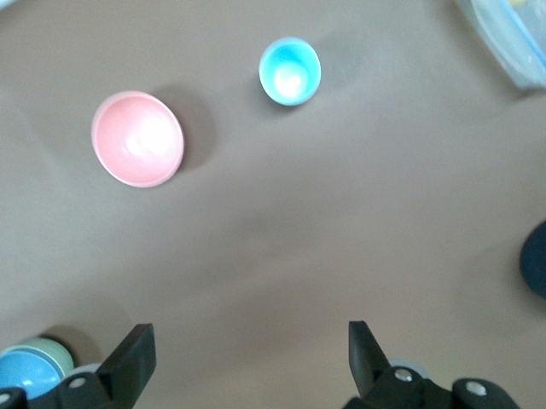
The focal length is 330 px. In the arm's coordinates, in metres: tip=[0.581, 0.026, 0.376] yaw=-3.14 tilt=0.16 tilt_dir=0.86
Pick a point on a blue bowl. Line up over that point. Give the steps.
Blue bowl: at (288, 63)
Spot straight below the gripper: (290, 187)
Gap right in the image: about -0.002 m
Gap up in the image: about 0.185 m
Image right, in the arm's axes = (cos(yaw), sin(yaw)) = (cos(-3.14), sin(-3.14)) = (-1.000, -0.002)
Image up, in the arm's axes = (-sin(yaw), cos(yaw)) = (0.002, -1.000)
Move = gap right * image right + gap up * image up = -0.002 * (-1.000, -0.002) + 0.185 * (0.002, -1.000) = (0.002, -0.185) m
Goal = tip + move = (0.581, 0.026) + (0.002, -0.185) = (0.583, -0.159) m
Distance to move = sqrt(0.002^2 + (-0.185)^2) = 0.185 m
Already lined up (within 0.02 m)? 0.185 >= 0.02, so no
